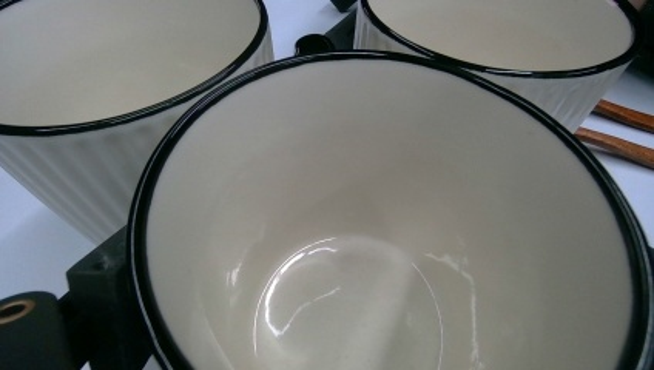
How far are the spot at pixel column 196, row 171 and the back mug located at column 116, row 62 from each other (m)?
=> Estimated: 0.092 m.
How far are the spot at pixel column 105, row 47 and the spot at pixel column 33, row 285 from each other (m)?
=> Estimated: 0.108 m.
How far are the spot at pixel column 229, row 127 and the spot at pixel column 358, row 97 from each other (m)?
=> Estimated: 0.037 m.
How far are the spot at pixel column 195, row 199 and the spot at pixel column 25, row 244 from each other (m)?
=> Estimated: 0.145 m.
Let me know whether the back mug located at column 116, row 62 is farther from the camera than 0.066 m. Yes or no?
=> yes
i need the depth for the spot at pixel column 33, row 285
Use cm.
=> Roughly 14.5 cm.
